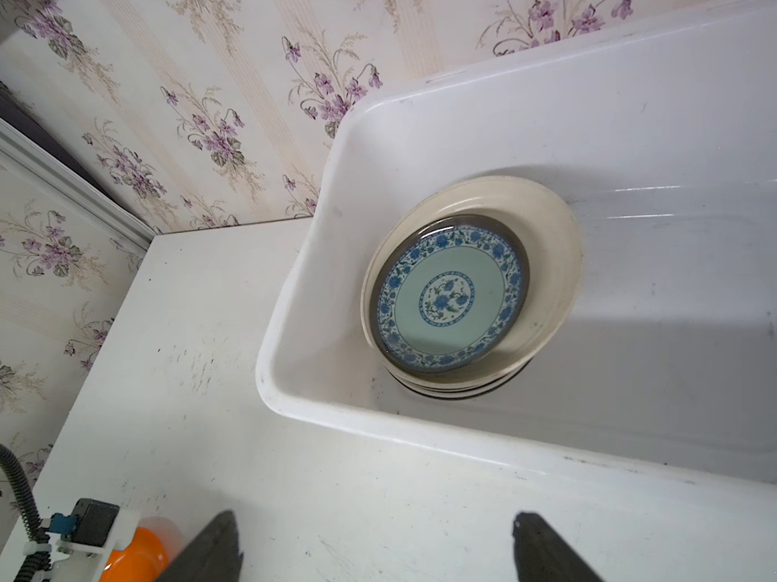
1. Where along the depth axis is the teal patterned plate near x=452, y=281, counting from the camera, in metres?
Approximately 0.354 metres.
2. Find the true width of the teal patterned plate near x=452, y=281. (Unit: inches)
About 6.0 inches, judging by the image.
